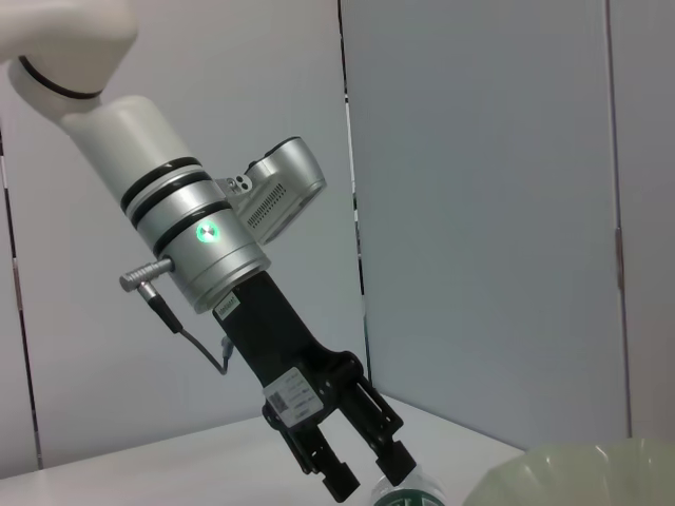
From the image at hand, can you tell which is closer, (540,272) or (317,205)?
(540,272)

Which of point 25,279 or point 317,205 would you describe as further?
point 317,205

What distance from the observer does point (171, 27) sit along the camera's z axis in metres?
0.724

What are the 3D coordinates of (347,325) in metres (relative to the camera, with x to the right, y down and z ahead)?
(0.004, 0.093, 0.839)

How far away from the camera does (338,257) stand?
829 mm

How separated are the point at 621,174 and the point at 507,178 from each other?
119 mm

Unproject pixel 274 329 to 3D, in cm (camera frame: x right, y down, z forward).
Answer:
(-4.0, 4.3, 36.3)

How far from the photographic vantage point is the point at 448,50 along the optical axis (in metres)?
0.636

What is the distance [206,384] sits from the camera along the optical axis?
0.761 m

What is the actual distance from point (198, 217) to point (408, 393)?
0.487 metres

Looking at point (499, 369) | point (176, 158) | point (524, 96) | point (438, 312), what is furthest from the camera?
point (438, 312)

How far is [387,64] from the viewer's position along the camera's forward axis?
733 millimetres

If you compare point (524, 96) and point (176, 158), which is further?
point (524, 96)

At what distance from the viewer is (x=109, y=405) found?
28.13 inches

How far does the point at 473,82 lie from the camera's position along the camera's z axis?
611mm

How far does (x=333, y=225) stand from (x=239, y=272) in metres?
0.470

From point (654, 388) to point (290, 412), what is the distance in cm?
28.7

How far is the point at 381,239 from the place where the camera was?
790mm

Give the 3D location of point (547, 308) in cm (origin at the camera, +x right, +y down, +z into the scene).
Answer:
(17.9, 4.7, 56.4)

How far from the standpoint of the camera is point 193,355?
29.68 inches

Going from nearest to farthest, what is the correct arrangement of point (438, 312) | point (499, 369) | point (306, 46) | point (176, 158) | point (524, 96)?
point (176, 158)
point (524, 96)
point (499, 369)
point (438, 312)
point (306, 46)

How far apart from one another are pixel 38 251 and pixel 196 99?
240 millimetres

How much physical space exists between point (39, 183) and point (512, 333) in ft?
1.653
